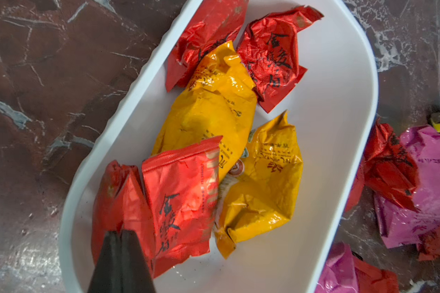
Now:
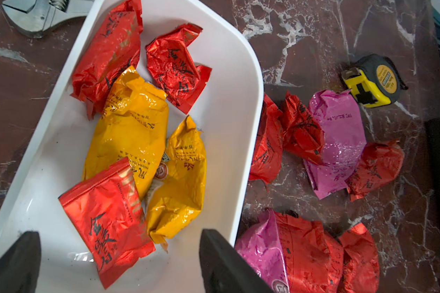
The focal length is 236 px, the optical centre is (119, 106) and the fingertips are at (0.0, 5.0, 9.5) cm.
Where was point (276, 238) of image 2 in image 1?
[352, 276]
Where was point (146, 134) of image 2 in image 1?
[232, 120]
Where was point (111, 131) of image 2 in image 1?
[200, 105]
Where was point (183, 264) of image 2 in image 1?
[239, 276]
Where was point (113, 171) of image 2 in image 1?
[201, 149]
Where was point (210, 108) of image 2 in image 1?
[293, 115]
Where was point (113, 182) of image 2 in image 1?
[197, 161]
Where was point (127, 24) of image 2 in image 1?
out of view
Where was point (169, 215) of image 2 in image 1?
[252, 216]
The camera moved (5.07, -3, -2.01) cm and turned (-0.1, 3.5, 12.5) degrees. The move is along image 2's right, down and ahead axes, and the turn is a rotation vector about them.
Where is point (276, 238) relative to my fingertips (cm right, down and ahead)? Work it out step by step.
Match in image 1: (352, 276)
Lens distortion: small
Without the rotation = (352, 276) rotated by (0.1, -3.5, -12.5) degrees = (354, 216)
Parallax in x = 354 - 276 = 78 px
Pixels from centre = 354 - 119 = 235 px
Depth = (focal length * move right - pixels from centre * move ahead) / parallax = (236 * 5.07 - 235 * (-2.01)) / 78 = (1196.52 - (-472.35)) / 78 = 1668.87 / 78 = 21.4 cm
Right of the camera ≈ 14.3 cm
Down from the camera ≈ 11.2 cm
Offset = (right, down, depth) - fingertips = (14.3, 11.2, 21.4) - (0.0, 5.0, 9.5) = (14.3, 6.2, 11.9) cm
Between the fingers? no
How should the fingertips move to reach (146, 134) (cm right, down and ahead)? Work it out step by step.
Match in image 1: (232, 120)
Lens distortion: small
Without the rotation = (232, 120) rotated by (0.1, -3.5, -12.5) degrees = (215, 97)
Parallax in x = 215 - 146 = 69 px
Pixels from centre = 215 - 119 = 96 px
Depth = (focal length * move right - pixels from centre * move ahead) / parallax = (236 * 5.07 - 96 * (-2.01)) / 69 = (1196.52 - (-192.96)) / 69 = 1389.48 / 69 = 20.1 cm
Right of the camera ≈ 2.3 cm
Down from the camera ≈ 2.2 cm
Offset = (right, down, depth) - fingertips = (2.3, 2.2, 20.1) - (0.0, 5.0, 9.5) = (2.3, -2.8, 10.6) cm
Between the fingers? no
